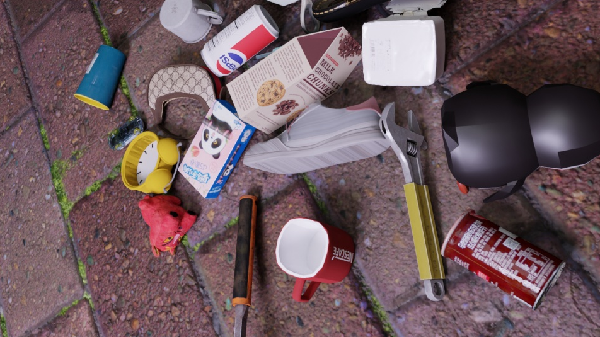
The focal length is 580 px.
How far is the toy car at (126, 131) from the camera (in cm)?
115.8
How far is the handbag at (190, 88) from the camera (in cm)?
107.9
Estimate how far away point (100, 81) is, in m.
1.173
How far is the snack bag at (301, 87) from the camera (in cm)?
92.6
